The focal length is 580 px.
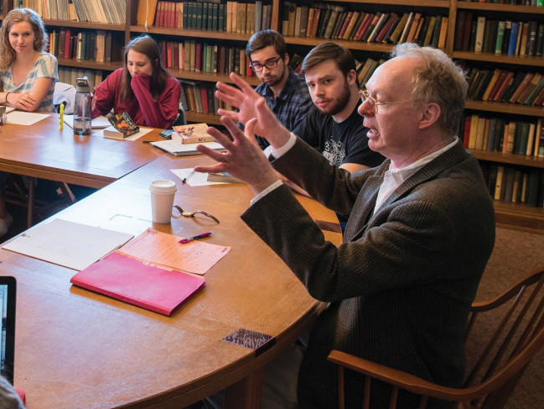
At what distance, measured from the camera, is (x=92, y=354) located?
1.15 m

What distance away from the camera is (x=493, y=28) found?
3.91 meters

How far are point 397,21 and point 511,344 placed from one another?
2.33 m

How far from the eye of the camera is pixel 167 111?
3212mm

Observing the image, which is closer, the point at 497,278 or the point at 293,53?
the point at 497,278

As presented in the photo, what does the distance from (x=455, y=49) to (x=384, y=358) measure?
3.12 metres

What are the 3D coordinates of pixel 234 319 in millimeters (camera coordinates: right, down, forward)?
(-85, 258, 1308)

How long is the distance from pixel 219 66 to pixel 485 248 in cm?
343

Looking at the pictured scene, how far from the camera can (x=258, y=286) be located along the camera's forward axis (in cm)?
146

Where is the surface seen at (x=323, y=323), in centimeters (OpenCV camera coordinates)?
(13, 30, 146)

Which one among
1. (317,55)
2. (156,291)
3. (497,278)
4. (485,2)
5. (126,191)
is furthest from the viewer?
(485,2)

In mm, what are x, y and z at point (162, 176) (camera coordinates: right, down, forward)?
(-429, -108, 2264)

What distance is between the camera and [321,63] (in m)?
2.49

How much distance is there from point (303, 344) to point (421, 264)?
64 centimetres

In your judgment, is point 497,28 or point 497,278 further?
point 497,28

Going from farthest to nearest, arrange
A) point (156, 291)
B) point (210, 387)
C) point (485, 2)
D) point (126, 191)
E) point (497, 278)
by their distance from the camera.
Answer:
point (485, 2)
point (497, 278)
point (126, 191)
point (156, 291)
point (210, 387)

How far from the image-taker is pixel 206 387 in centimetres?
113

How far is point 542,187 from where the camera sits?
401cm

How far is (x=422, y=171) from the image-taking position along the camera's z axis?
4.52 ft

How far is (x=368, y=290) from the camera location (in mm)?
1235

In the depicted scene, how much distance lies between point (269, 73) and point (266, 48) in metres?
0.13

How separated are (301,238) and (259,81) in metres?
3.12

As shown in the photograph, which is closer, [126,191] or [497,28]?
[126,191]
